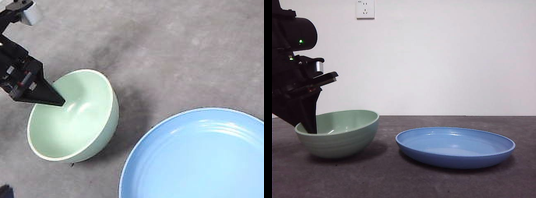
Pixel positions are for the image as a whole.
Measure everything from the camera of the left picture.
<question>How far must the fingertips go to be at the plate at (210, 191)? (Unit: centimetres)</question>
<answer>29.6 cm</answer>
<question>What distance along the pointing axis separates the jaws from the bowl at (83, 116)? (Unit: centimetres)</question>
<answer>37.6 cm</answer>
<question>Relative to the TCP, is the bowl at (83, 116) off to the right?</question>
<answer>no</answer>
